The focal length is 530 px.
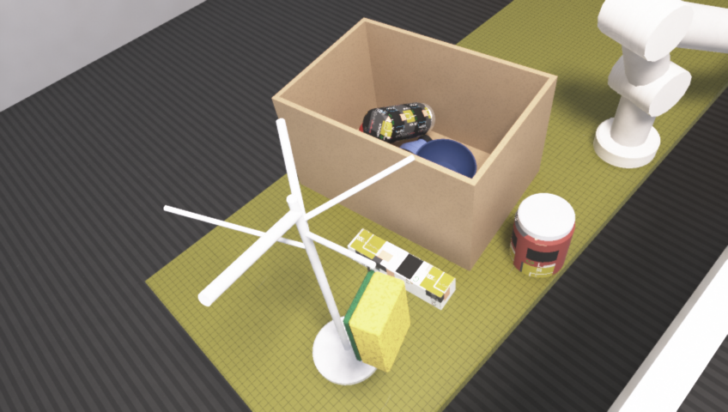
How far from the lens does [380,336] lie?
0.469m

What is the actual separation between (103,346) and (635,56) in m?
1.952

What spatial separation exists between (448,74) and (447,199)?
292mm

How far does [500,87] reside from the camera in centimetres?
89.4

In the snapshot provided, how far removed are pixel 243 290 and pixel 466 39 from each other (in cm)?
80.0

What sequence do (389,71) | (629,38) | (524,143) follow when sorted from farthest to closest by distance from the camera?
(389,71), (524,143), (629,38)

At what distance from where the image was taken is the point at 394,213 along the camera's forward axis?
89.5 cm

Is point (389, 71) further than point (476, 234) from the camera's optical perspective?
Yes

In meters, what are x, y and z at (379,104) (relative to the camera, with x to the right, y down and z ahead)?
(0.034, -0.219, 1.133)

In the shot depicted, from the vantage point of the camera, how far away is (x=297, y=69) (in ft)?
9.396

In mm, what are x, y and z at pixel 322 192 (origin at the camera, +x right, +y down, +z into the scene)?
(-80, -26, 1014)

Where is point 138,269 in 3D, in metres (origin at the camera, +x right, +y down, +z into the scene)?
(-0.925, 0.259, 2.156)

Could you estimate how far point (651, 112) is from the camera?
0.857m

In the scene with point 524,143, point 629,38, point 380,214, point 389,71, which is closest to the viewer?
point 629,38

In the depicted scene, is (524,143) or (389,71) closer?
(524,143)

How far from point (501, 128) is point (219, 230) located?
0.561m

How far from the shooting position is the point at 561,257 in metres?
0.811

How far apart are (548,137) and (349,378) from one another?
0.608 meters

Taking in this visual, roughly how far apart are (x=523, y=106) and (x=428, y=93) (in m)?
0.195

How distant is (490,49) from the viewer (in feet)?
4.055

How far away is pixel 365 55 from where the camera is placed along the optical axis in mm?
1030

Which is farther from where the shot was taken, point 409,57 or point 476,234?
point 409,57

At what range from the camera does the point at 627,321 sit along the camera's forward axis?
175.7 centimetres
